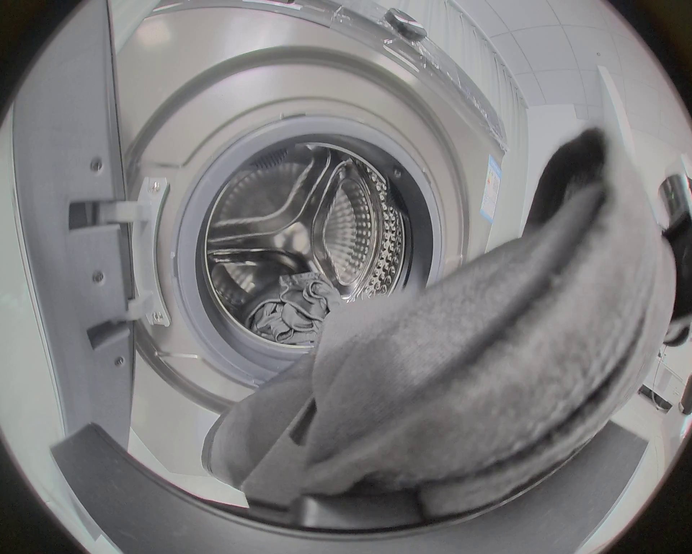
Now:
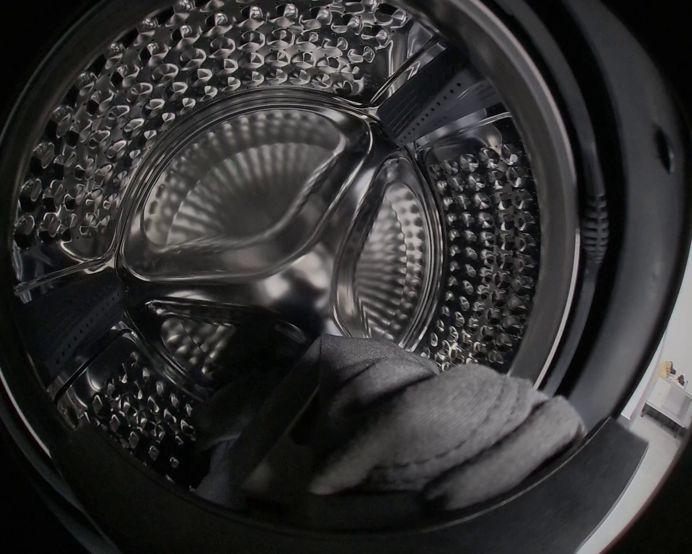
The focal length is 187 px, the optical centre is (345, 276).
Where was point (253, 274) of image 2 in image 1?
[269, 233]
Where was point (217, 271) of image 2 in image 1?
[249, 232]
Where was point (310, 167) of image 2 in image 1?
[297, 175]
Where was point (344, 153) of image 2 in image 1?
[314, 166]
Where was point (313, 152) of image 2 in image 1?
[298, 166]
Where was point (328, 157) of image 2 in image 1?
[307, 168]
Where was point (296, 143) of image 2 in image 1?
[289, 163]
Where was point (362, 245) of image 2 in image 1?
[326, 215]
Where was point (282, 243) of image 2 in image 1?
[284, 217]
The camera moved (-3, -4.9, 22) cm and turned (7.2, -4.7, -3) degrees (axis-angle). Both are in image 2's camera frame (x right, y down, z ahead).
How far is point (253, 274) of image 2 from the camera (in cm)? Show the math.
Same point in image 1: (269, 233)
Lens distortion: small
Without the rotation = (269, 233) rotated by (-7.2, 4.7, 3) degrees = (289, 255)
Parallax in x = 289 - 253 = 36 px
Pixels from centre = 289 - 345 = -56 px
Depth = (focal length * move right - pixels from centre * move ahead) / parallax = (187 * (-3) - (-56) * 22) / 36 = (-561 - (-1232)) / 36 = 671 / 36 = 18.6 cm
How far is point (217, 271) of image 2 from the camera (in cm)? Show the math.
Same point in image 1: (249, 232)
Lens distortion: too large to triangulate
Depth: about 17.6 cm
